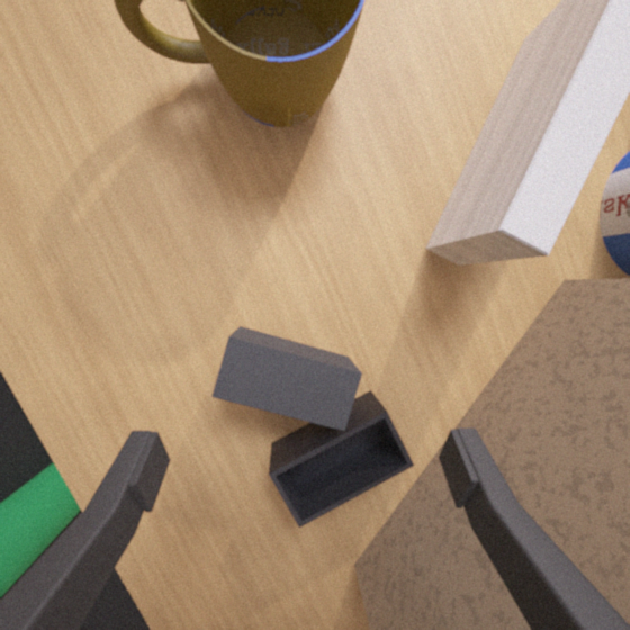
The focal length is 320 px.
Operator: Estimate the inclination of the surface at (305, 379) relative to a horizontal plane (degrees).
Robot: 0
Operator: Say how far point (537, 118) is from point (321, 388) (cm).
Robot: 16.0
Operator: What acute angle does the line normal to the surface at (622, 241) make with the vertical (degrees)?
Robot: 89
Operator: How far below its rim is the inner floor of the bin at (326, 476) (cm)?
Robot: 3.2
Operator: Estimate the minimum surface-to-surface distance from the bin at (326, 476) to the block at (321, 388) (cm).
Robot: 0.4
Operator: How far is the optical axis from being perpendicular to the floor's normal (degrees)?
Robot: 82
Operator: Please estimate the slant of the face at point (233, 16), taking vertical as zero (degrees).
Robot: 13
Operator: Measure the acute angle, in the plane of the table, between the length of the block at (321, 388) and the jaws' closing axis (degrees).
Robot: 16
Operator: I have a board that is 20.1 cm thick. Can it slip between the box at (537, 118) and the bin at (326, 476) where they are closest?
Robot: Nope
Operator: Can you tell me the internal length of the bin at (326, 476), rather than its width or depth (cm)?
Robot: 6.8
